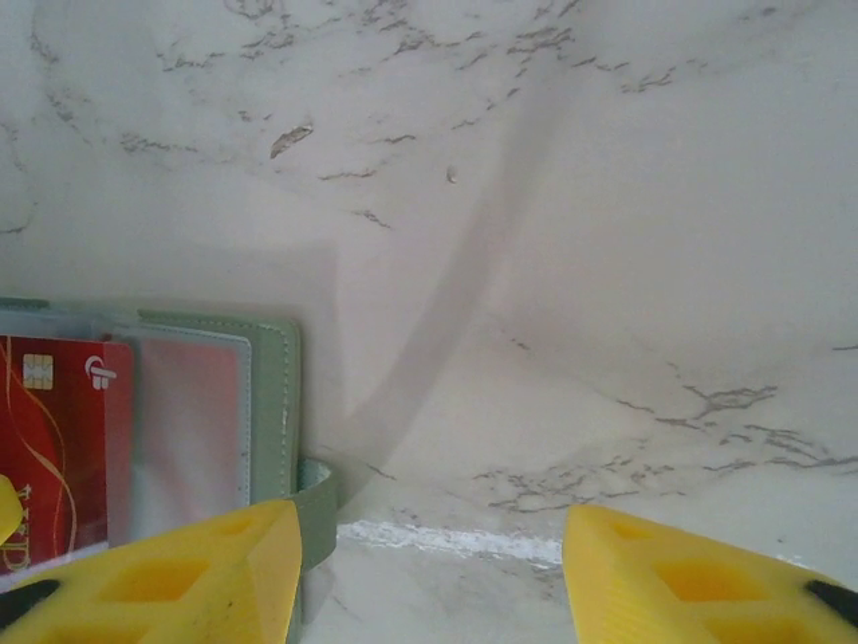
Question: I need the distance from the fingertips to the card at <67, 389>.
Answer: 13.3 centimetres.

